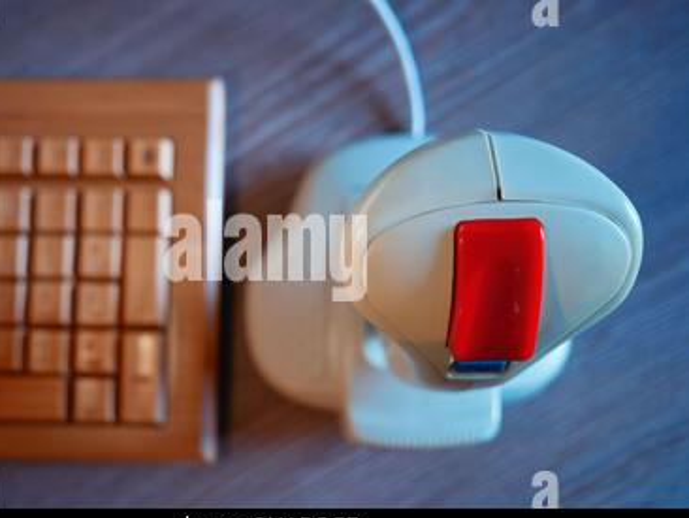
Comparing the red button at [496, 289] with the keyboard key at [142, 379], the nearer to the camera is the red button.
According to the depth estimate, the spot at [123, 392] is 41.9 cm from the camera.
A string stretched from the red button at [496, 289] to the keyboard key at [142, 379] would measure 16.7 cm.
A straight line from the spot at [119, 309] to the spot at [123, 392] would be 3.4 cm long.
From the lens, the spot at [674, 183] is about 44.8 cm away.
